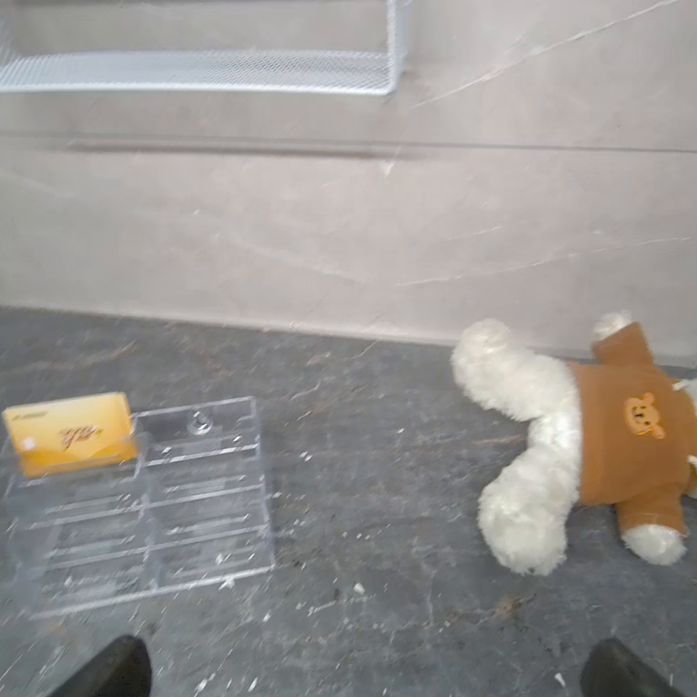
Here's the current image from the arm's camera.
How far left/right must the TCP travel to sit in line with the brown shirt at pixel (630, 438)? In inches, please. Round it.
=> right: 8
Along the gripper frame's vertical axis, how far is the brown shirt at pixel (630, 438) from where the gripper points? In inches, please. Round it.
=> down: 4
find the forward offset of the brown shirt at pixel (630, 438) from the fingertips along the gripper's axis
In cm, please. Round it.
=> 27
